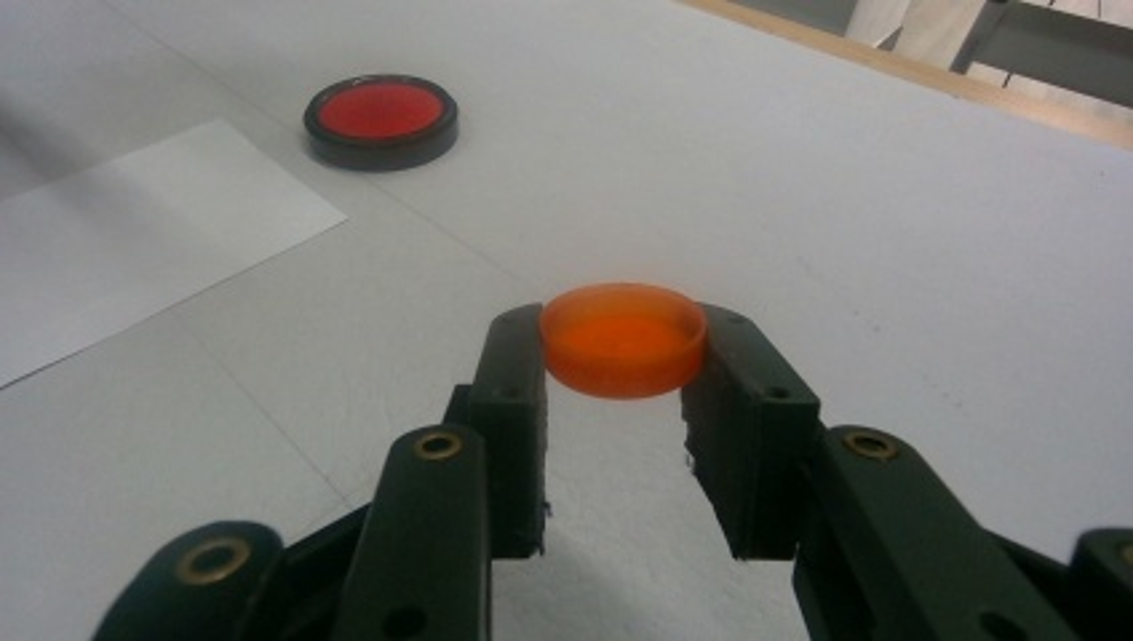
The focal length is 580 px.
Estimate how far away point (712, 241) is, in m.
0.23
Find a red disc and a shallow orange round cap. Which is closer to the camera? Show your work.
Red disc: pixel (380, 110), depth ≈ 26.5 cm
Shallow orange round cap: pixel (623, 329), depth ≈ 9.0 cm
Depths: 9.0 < 26.5
Answer: shallow orange round cap
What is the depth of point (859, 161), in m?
0.28
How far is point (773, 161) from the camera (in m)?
0.28
